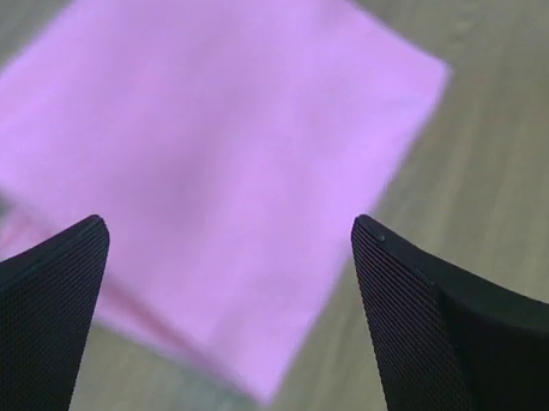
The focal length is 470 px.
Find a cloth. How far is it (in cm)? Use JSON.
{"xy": [212, 102], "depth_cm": 28.6}
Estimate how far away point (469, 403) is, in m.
0.07
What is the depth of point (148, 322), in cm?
25.2
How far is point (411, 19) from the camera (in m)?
0.35
